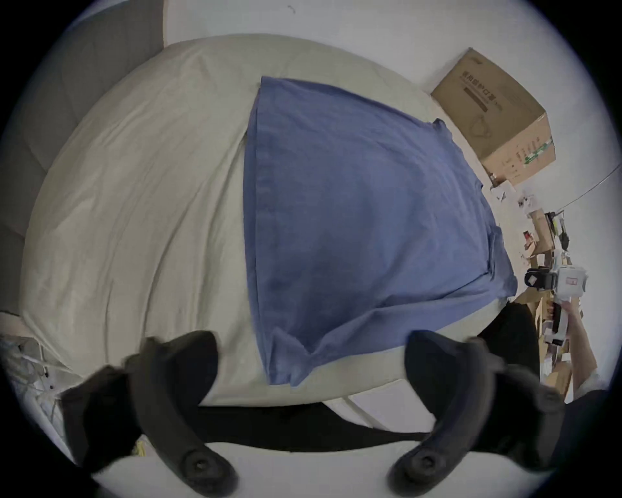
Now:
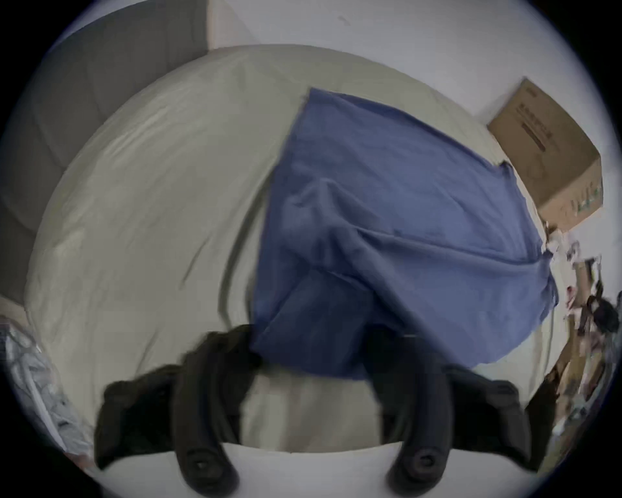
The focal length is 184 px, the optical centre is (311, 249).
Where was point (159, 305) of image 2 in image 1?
[179, 209]
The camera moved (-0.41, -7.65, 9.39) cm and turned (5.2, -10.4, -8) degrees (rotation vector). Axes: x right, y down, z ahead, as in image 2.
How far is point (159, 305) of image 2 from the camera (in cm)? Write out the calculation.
Same point in image 1: (179, 209)
Lens distortion: too large to triangulate
Depth by eye ≈ 8.5 cm
